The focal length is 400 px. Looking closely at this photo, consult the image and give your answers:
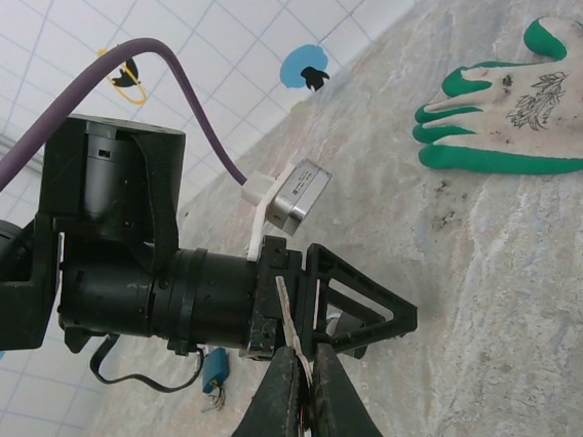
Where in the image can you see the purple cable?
[185, 87]

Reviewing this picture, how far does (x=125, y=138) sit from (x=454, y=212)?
0.748 feet

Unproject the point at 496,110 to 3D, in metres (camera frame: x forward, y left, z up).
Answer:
(0.287, -0.148, 0.078)

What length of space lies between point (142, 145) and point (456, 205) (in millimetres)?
222

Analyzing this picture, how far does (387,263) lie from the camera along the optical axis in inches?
12.82

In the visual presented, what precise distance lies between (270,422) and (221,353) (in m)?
0.40

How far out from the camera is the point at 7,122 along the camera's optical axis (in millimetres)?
819

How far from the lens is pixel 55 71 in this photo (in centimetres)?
71.0

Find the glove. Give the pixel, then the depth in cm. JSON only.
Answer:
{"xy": [525, 103], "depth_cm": 26.9}

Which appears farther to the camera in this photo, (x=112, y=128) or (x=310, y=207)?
(x=310, y=207)

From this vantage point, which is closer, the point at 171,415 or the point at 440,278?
the point at 440,278

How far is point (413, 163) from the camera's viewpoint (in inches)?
14.19

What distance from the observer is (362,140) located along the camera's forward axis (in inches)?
17.63

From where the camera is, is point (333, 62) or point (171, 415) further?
point (333, 62)

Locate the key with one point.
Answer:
(289, 318)

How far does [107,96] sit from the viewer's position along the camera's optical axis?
2.431 ft

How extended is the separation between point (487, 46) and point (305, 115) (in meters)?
0.30

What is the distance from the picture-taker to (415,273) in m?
0.30

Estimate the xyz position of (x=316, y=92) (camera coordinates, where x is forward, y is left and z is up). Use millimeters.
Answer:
(627, -39, 196)

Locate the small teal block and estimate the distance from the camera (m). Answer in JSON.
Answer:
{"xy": [215, 369], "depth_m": 0.426}

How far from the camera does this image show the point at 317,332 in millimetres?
217
